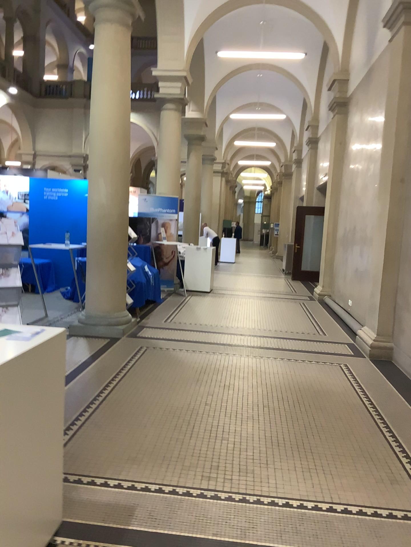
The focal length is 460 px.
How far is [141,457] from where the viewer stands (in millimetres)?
2908

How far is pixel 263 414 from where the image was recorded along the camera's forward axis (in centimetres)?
367

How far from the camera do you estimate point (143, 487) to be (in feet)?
8.46

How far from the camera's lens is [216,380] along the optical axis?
4.41 meters

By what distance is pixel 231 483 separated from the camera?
2688 millimetres

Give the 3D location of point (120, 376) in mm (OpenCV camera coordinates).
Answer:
(-810, 1040, 4367)

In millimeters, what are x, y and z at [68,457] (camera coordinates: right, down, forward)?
(-841, 1175, 2824)

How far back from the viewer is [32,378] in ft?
5.99

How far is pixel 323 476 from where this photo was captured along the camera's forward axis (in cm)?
281

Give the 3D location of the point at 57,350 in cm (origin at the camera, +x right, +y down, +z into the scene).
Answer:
(-65, 37, 202)

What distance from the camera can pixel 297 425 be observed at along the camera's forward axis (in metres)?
3.50

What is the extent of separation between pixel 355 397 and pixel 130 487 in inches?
91.8

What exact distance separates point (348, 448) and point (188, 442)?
111 centimetres

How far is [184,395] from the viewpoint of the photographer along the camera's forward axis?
401 cm

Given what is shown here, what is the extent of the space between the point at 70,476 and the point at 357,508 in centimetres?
162
